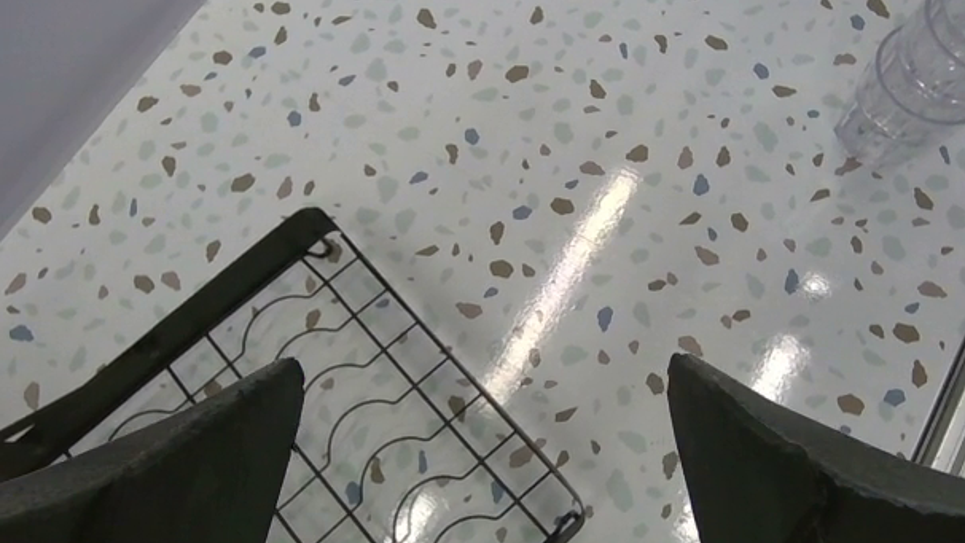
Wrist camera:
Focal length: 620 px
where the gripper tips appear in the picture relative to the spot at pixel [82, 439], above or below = Above.
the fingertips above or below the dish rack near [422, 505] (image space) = Above.
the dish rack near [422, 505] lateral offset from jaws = Left by 60 millimetres.
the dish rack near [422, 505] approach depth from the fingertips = 84 millimetres.
